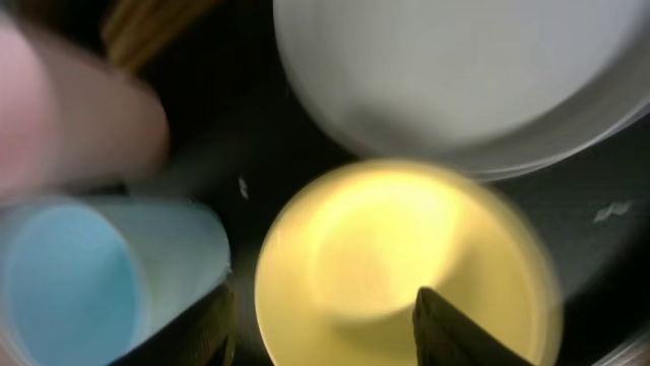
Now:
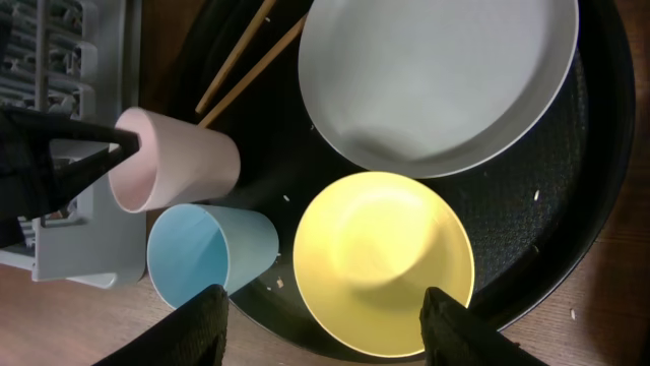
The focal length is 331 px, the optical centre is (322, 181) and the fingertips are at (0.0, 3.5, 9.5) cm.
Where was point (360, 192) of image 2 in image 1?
[350, 194]
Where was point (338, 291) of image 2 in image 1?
[317, 328]
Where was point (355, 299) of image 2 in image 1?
[338, 336]
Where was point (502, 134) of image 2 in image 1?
[589, 114]
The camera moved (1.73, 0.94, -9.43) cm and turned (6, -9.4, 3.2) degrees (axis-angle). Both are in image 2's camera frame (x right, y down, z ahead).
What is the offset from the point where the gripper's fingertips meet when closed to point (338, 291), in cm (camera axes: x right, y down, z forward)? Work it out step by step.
Same point in image 1: (317, 328)
Lens distortion: small
Without the rotation = (317, 328) rotated by (-6, 9.4, -3.2) degrees = (383, 373)
Shift in y = 373 - 291 = 82 px
Pixels from centre = 373 - 181 = 192 px
Depth = (focal length * move down - pixels from centre * move ahead) / shift = (331 * 0.94 - 192 * (-9.43)) / 82 = (311.14 - (-1810.56)) / 82 = 2121.7 / 82 = 25.9 cm
Right of the camera = (x - centre x) * depth / focal length = (338 - 322) * 25.9 / 331 = 1.3 cm
Down from the camera = (y - centre y) * depth / focal length = (291 - 181) * 25.9 / 331 = 8.6 cm
Offset = (right, down, depth) - fingertips = (1.3, 8.6, 25.9) - (0.0, 3.5, 9.5) = (1.3, 5.1, 16.4) cm
Between the fingers? no
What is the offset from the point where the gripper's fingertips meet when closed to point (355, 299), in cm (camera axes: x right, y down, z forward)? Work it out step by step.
Same point in image 1: (338, 336)
Lens distortion: small
Without the rotation = (338, 336) rotated by (-6, 9.4, -3.2) degrees = (406, 382)
Shift in y = 382 - 299 = 83 px
Pixels from centre = 382 - 181 = 201 px
Depth = (focal length * move down - pixels from centre * move ahead) / shift = (331 * 0.94 - 201 * (-9.43)) / 83 = (311.14 - (-1895.43)) / 83 = 2206.57 / 83 = 26.6 cm
Right of the camera = (x - centre x) * depth / focal length = (355 - 322) * 26.6 / 331 = 2.7 cm
Down from the camera = (y - centre y) * depth / focal length = (299 - 181) * 26.6 / 331 = 9.5 cm
Offset = (right, down, depth) - fingertips = (2.7, 9.5, 26.6) - (0.0, 3.5, 9.5) = (2.7, 6.0, 17.1) cm
Between the fingers? no
